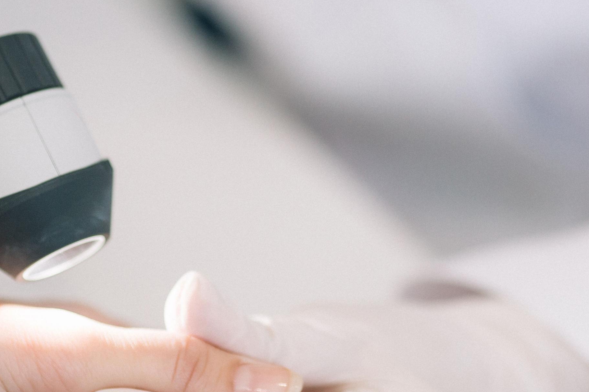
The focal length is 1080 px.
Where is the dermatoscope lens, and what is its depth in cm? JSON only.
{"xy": [64, 259], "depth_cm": 29.1}
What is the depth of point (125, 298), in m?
0.419
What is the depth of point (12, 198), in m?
0.267
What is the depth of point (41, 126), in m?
0.271
